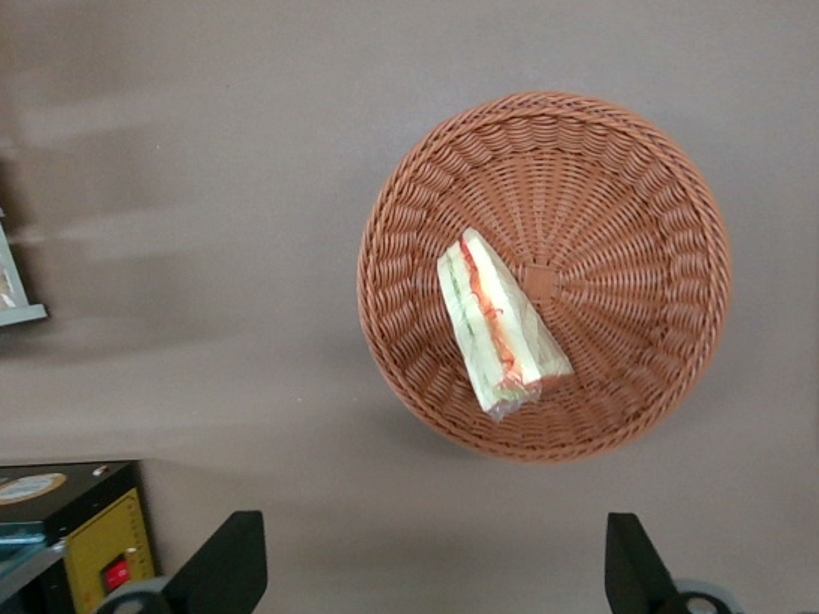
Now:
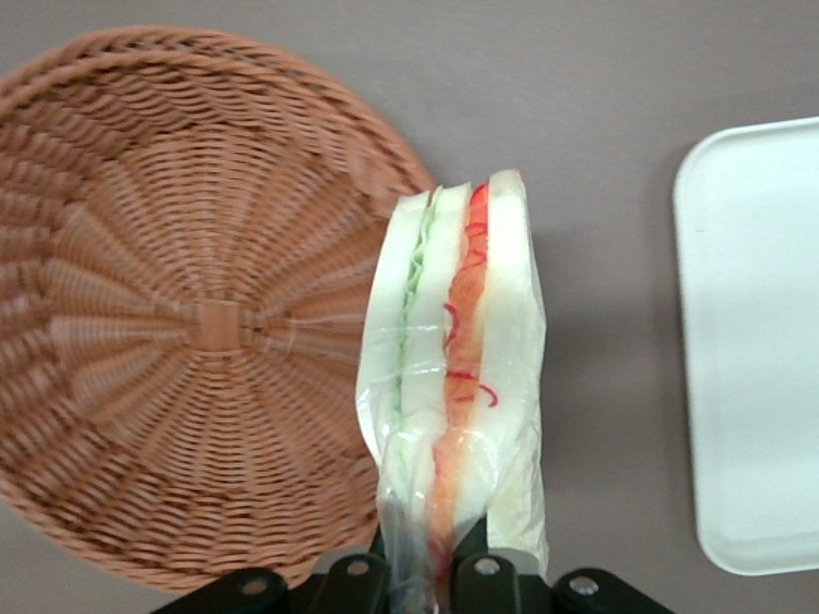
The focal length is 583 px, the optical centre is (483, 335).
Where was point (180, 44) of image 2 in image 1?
[567, 104]
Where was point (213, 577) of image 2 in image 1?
[523, 449]
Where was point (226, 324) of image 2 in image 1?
[543, 281]
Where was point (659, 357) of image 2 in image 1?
out of view
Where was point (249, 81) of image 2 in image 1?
[602, 128]
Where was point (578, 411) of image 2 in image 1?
[762, 356]
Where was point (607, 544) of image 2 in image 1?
[771, 451]
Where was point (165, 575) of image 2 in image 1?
[494, 446]
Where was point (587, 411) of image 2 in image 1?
[769, 356]
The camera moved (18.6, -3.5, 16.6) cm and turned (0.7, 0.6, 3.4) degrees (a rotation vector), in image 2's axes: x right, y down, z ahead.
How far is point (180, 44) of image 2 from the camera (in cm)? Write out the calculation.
Match in image 1: (567, 104)
Lens distortion: small
Without the rotation = (567, 104) rotated by (-0.7, -0.6, -3.4) degrees = (547, 108)
Shift in x = 547 - 180 = 367 px
Pixels from centre = 547 - 483 = 64 px
Depth = (focal length × move right - pixels from centre × move ahead) / shift = (583 × 18.6 - 64 × 16.6) / 367 = (10843.8 - 1062.4) / 367 = 9781.4 / 367 = 26.7 cm
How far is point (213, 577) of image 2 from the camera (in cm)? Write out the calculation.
Match in image 1: (523, 449)
Lens distortion: small
Without the rotation = (523, 449) rotated by (-0.7, -0.6, -3.4) degrees = (524, 454)
Shift in x = 524 - 213 = 311 px
Pixels from centre = 524 - 483 = 41 px
Depth = (focal length × move right - pixels from centre × move ahead) / shift = (583 × 18.6 - 41 × 16.6) / 311 = (10843.8 - 680.6) / 311 = 10163.2 / 311 = 32.7 cm
